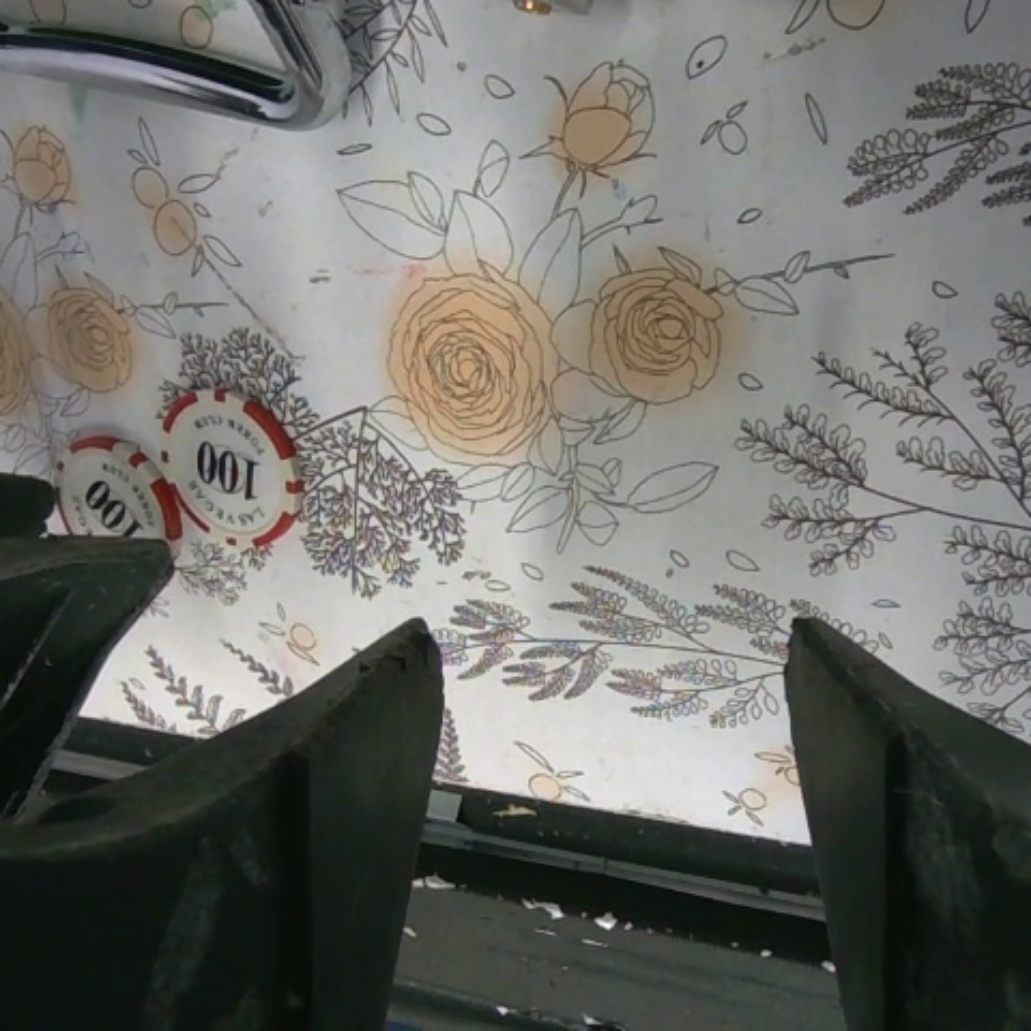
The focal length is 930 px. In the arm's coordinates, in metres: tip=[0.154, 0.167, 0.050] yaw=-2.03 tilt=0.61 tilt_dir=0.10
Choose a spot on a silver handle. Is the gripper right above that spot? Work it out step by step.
Silver handle: at (297, 102)
Spot straight below the gripper: (697, 537)
Gap right in the picture ≈ -0.075 m
Gap up in the picture ≈ 0.084 m
Picture right, in the arm's axes = (cos(yaw), sin(yaw)) = (cos(-2.03), sin(-2.03)) = (-0.443, -0.896)
Picture up, in the arm's axes = (-sin(yaw), cos(yaw)) = (0.896, -0.443)
Move = gap right * picture right + gap up * picture up = -0.075 * (-0.443, -0.896) + 0.084 * (0.896, -0.443) = (0.108, 0.030) m
Target = tip + move = (0.154, 0.167) + (0.108, 0.030) = (0.262, 0.197) m
Distance to move = sqrt(0.108^2 + 0.030^2) = 0.112 m
Lined up (within 0.02 m)? 0.112 >= 0.02, so no
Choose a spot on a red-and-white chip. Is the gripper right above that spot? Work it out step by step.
Red-and-white chip: at (226, 456)
Spot straight below the gripper: (697, 537)
Gap right in the picture ≈ -0.115 m
Gap up in the picture ≈ 0.008 m
Picture right, in the arm's axes = (cos(yaw), sin(yaw)) = (cos(-2.03), sin(-2.03)) = (-0.443, -0.896)
Picture up, in the arm's axes = (-sin(yaw), cos(yaw)) = (0.896, -0.443)
Move = gap right * picture right + gap up * picture up = -0.115 * (-0.443, -0.896) + 0.008 * (0.896, -0.443) = (0.058, 0.099) m
Target = tip + move = (0.154, 0.167) + (0.058, 0.099) = (0.212, 0.266) m
Distance to move = sqrt(0.058^2 + 0.099^2) = 0.115 m
Lined up (within 0.02 m)? 0.115 >= 0.02, so no
